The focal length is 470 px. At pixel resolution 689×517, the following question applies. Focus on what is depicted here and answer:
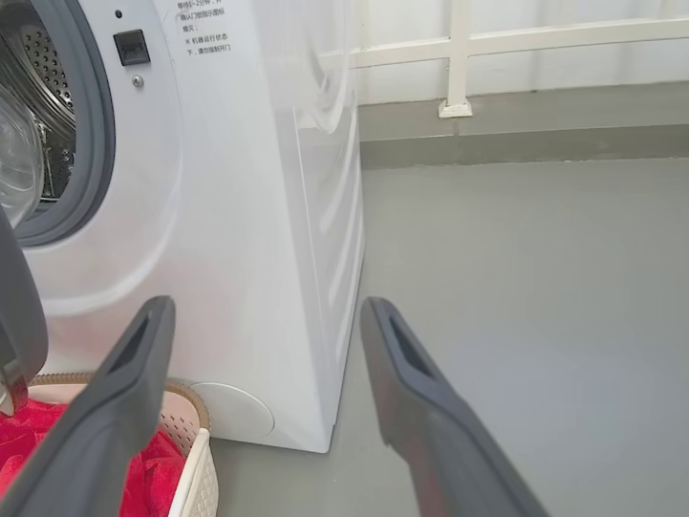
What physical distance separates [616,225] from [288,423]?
0.64 m

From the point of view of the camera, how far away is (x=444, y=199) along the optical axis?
36.56 inches

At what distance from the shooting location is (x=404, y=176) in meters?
1.01

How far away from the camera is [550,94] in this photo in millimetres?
1104

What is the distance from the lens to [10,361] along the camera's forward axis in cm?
19.6

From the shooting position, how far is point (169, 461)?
428 mm

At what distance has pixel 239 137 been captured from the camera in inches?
11.43

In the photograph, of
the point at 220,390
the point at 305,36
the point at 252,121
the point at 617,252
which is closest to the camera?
the point at 252,121

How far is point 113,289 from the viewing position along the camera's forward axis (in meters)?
0.41

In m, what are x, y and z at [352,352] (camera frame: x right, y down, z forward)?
(0.007, 0.120, 0.625)

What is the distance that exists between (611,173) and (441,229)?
1.169 ft

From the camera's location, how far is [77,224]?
0.38m

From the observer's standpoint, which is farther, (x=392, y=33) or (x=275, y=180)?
(x=392, y=33)

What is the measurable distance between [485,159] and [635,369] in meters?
0.52

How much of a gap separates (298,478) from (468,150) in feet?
2.38

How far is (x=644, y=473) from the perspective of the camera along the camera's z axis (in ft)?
1.63

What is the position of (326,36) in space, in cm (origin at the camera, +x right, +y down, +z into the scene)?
(-1.7, -20.8, 43.2)

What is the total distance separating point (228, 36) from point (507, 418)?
0.48 meters

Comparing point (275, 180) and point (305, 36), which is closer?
point (275, 180)

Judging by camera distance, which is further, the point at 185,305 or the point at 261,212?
the point at 185,305

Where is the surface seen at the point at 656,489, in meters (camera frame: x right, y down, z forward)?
(0.278, 0.208, 0.483)

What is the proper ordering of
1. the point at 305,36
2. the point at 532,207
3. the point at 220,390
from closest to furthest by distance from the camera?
the point at 305,36, the point at 220,390, the point at 532,207

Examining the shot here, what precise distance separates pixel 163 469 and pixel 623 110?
1038 millimetres
